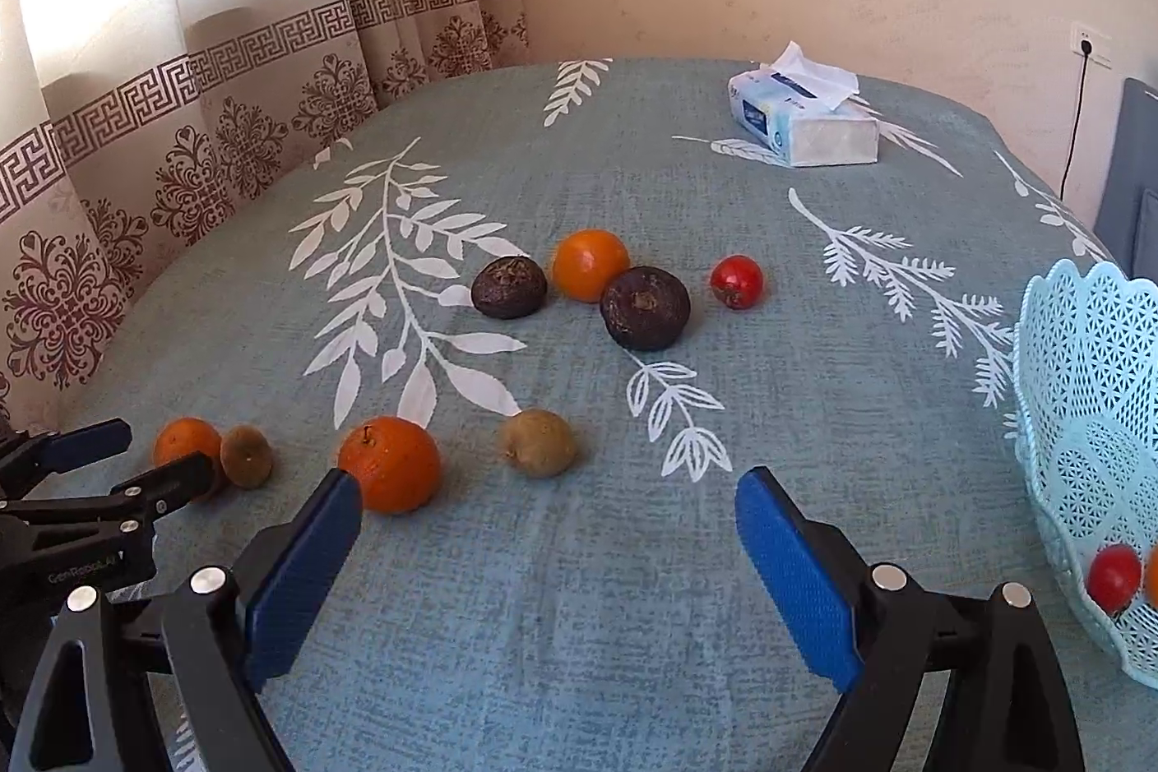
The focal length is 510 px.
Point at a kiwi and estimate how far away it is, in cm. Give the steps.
Position in the image: (540, 443)
Opposite edges: (521, 412), (557, 476)
Apparent size = sqrt((557 - 521)^2 + (476 - 412)^2) = 73 px
Actual size ≈ 2.7 cm
Distance = focal length * actual size / apparent size = 510 * 2.7 / 73 = 18.9 cm
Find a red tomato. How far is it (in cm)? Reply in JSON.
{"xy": [736, 283], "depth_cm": 23.4}
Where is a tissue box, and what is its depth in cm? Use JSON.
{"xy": [805, 117], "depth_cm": 31.8}
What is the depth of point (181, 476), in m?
0.158
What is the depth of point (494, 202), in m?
0.360
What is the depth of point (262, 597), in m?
0.065
